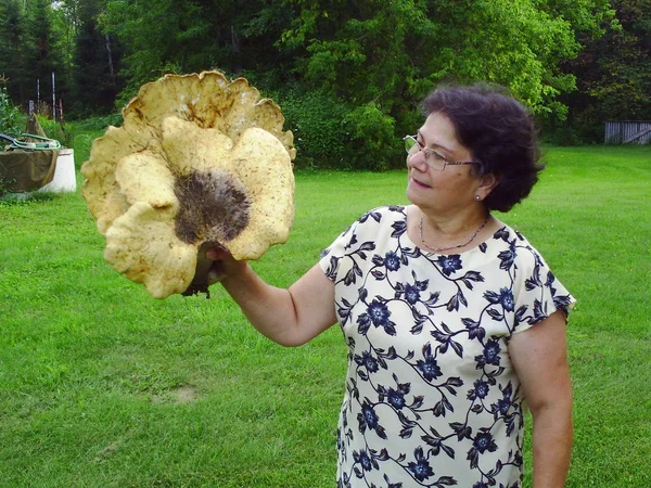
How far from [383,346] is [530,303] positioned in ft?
1.17

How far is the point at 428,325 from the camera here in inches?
64.7

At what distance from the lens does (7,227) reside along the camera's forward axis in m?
8.23

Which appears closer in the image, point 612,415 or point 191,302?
point 612,415

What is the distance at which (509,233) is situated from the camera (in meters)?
1.71

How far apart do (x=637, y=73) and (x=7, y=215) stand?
89.7 ft

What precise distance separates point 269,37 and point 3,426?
66.3 ft

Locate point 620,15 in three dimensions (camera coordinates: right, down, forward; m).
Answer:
(12.73, -9.87, 30.25)

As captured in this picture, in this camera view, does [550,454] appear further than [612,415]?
No

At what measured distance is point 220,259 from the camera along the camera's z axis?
4.87 ft

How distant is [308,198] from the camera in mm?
11242

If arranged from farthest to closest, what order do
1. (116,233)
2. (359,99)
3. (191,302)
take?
1. (359,99)
2. (191,302)
3. (116,233)

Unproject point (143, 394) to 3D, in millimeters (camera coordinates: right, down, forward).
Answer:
(-1014, 838, 3906)

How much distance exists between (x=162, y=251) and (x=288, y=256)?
5.45 m

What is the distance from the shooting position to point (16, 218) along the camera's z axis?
883 centimetres

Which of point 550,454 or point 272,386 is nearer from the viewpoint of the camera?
point 550,454

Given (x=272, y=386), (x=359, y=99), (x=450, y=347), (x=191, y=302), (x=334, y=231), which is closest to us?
(x=450, y=347)

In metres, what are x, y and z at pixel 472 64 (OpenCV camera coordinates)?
(3.66, -4.47, 17.44)

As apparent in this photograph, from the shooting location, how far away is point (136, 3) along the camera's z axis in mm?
23656

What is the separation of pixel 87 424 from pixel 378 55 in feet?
53.7

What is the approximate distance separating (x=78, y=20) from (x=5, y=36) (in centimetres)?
1242

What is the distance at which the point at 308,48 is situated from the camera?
1827cm

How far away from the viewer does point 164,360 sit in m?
4.32
